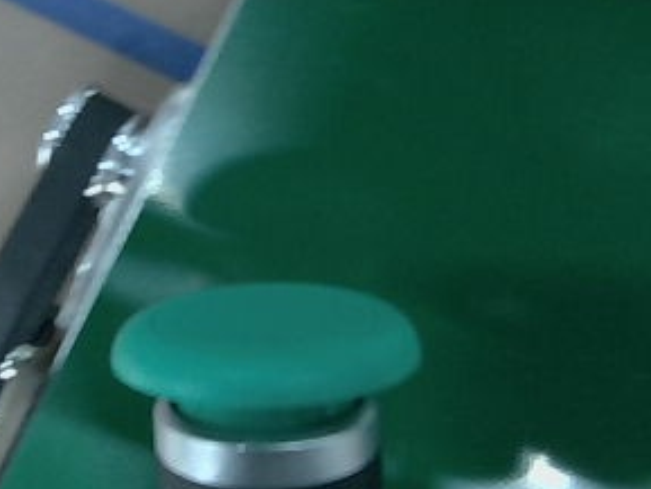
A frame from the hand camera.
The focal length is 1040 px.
The camera sees the spot at pixel (352, 300) at a depth of fifteen centimetres.
Between the spot at pixel (125, 75) and the spot at pixel (471, 161), the one lying at greater depth is the spot at pixel (125, 75).
Between the spot at pixel (537, 199) and the spot at pixel (352, 300), the distance is four centimetres.
Judging by eye, the spot at pixel (537, 199) is seventeen centimetres from the camera.
From the lens, the spot at pixel (357, 129) is about seventeen centimetres away.
